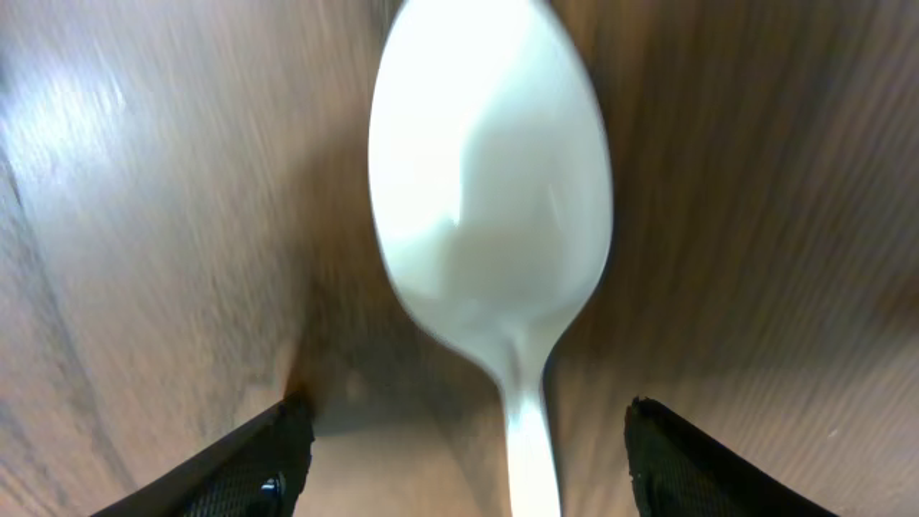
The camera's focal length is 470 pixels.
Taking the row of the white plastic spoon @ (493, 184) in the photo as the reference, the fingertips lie below it.
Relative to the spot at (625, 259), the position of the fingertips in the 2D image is lower.
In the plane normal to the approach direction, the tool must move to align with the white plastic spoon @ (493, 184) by 0.5 cm right and 5.2 cm up.
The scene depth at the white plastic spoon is 6.8 cm.
